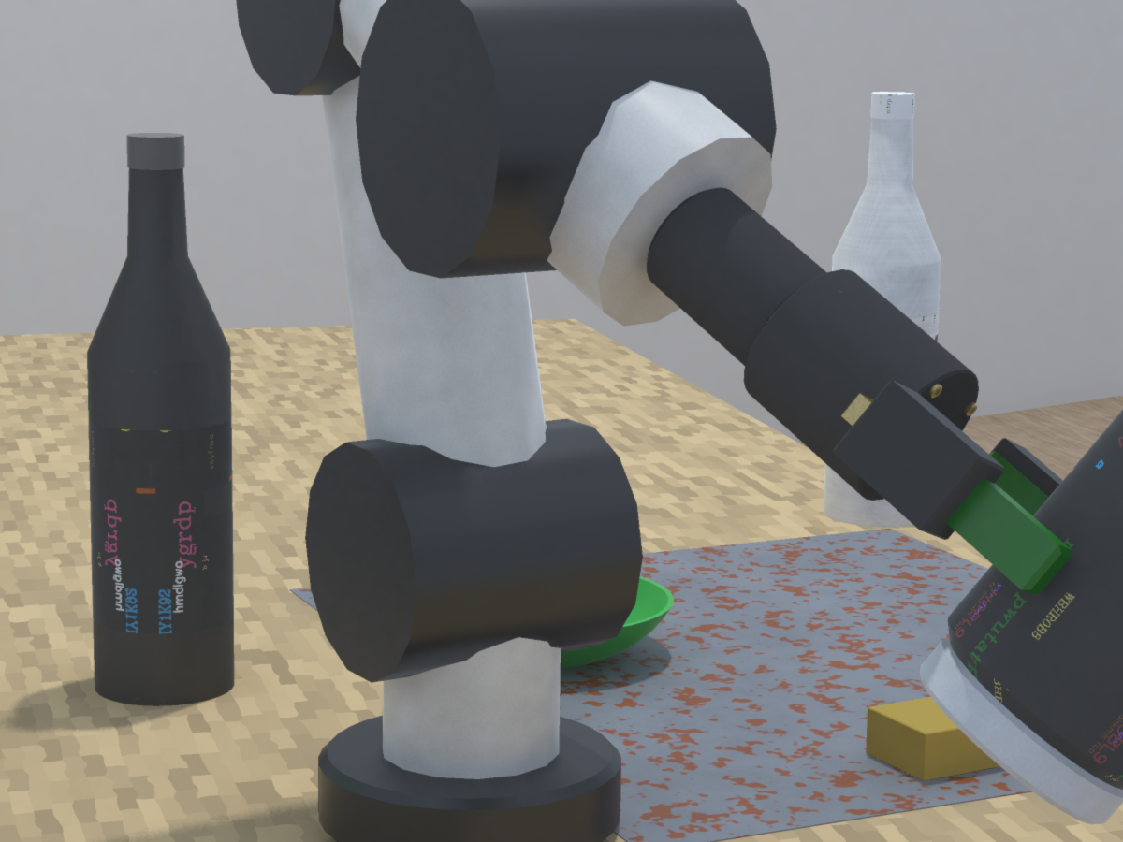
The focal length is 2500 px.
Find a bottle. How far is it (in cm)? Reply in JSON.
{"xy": [160, 458], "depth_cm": 131.0}
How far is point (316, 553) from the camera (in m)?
1.150
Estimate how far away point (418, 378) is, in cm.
110.9
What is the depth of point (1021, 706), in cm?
76.1
